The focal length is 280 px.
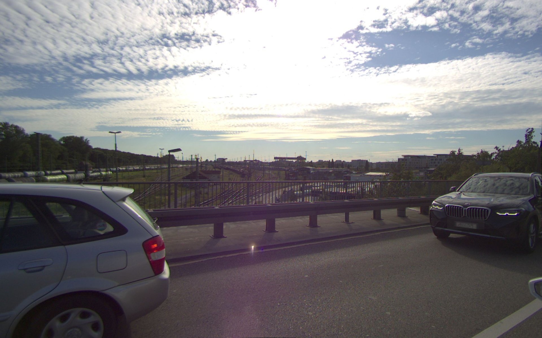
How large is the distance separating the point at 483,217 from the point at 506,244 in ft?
3.67

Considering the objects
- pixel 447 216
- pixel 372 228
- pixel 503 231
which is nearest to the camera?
pixel 503 231

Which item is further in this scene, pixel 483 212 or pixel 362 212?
pixel 362 212

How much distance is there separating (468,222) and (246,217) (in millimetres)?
4762

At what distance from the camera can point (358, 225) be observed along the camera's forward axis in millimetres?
7612

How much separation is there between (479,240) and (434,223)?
1.05 metres

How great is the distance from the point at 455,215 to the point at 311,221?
3267 mm

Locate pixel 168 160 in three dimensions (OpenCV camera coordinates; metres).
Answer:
(-6.70, -0.61, 17.74)

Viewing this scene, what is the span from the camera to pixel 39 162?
158 feet

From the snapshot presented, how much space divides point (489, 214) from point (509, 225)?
1.98 ft

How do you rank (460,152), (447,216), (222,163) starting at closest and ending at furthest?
(447,216) < (222,163) < (460,152)

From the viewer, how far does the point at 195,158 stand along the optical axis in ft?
178

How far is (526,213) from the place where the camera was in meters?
5.93

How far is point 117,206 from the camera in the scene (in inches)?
96.2

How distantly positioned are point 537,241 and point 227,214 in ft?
23.9

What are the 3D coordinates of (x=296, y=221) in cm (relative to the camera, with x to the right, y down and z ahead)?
(67, 136, 781)

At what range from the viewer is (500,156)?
2044 inches

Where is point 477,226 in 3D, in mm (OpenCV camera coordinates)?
(4272, 1106, 5814)

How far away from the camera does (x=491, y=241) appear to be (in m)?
5.72

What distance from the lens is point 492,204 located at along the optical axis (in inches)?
226

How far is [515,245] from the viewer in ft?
18.8

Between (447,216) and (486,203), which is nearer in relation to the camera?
(486,203)
